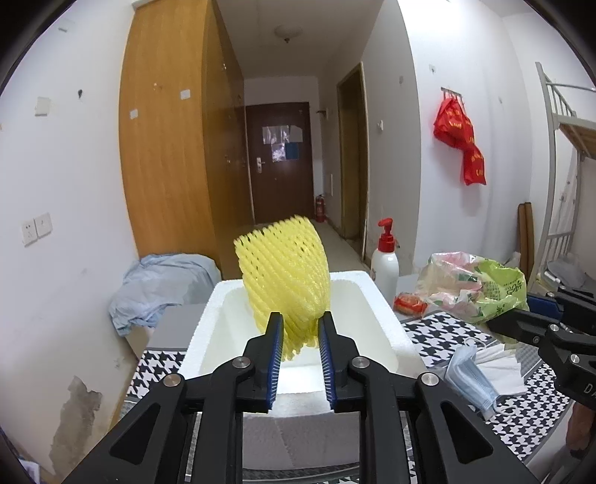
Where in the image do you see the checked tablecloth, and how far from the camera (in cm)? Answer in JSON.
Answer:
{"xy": [439, 335], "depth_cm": 35.3}

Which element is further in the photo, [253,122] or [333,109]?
[253,122]

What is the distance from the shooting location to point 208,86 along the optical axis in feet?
3.495

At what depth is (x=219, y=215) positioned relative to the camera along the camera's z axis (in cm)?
143.4

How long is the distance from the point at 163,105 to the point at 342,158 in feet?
6.890

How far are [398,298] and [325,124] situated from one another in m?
3.345

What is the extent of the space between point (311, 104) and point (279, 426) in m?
4.024

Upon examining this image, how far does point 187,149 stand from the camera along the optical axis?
3.532ft

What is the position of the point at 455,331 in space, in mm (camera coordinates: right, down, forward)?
(299, 140, 351)

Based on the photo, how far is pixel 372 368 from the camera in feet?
0.242

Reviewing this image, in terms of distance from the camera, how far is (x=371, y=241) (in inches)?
82.65

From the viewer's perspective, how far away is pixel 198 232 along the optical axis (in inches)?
50.73

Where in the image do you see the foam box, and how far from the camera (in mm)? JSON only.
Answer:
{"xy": [376, 324], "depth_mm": 189}

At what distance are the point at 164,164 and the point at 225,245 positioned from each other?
724 millimetres

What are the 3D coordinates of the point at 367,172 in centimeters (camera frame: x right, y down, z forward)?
(63.0, -80.4, 195.4)

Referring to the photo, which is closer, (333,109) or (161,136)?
(161,136)

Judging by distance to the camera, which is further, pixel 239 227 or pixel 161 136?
pixel 239 227

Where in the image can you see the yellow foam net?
[284,276]

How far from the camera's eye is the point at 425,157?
1149 mm

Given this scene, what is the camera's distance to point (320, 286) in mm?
148
